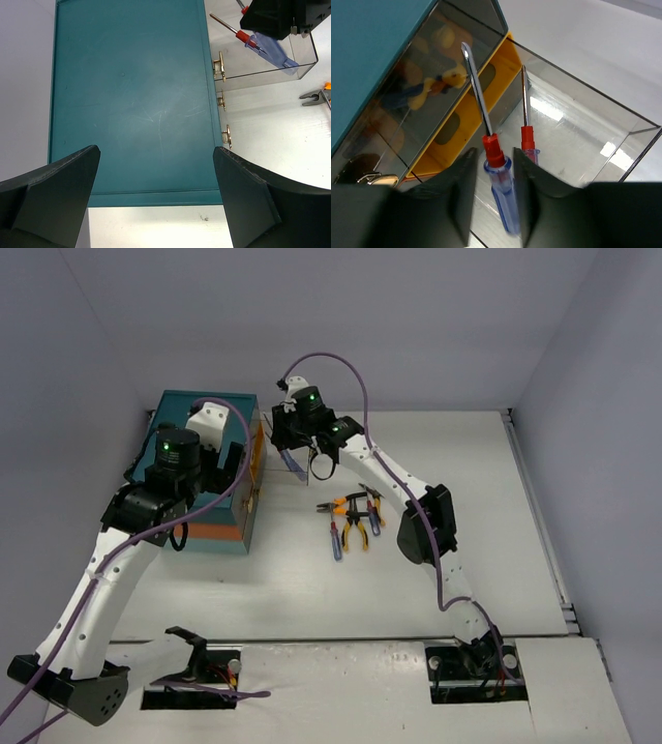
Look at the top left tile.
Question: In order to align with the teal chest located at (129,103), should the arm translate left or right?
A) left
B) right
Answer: A

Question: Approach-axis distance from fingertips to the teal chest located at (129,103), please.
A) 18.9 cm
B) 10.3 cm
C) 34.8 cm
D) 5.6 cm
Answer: B

